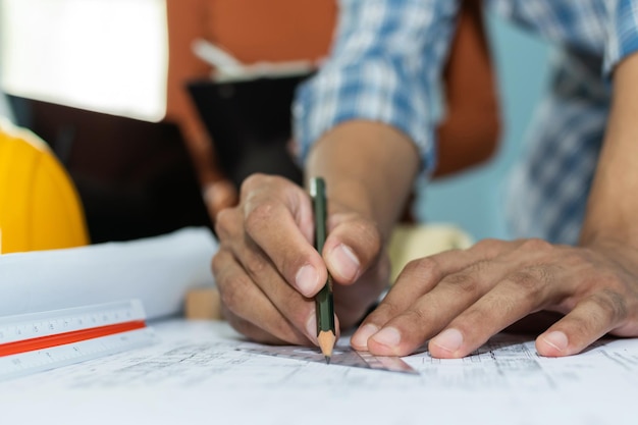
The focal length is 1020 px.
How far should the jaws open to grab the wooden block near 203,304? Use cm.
3.2 cm

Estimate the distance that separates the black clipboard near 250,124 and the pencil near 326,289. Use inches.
22.4 in

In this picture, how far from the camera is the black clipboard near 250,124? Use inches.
49.2 in

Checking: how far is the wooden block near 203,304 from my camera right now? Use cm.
94.3 cm

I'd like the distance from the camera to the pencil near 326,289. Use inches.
28.0 in

